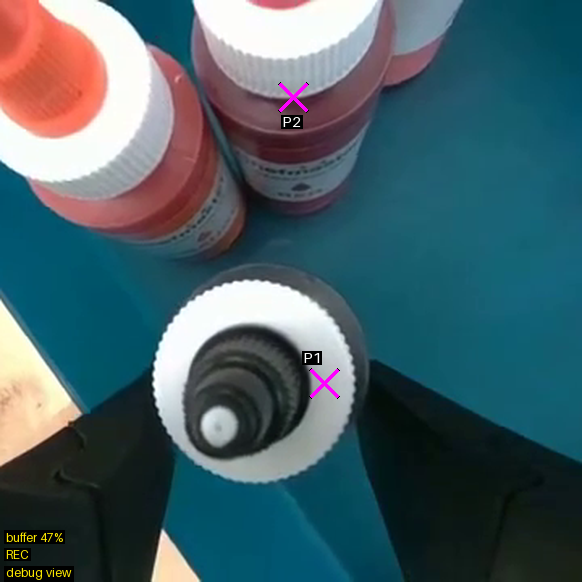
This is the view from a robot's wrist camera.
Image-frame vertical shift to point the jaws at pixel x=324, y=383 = up
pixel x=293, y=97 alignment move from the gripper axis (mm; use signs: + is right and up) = [0, 56]
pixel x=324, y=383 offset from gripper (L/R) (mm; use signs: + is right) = 3
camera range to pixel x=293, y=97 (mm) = 77
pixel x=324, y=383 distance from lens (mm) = 67
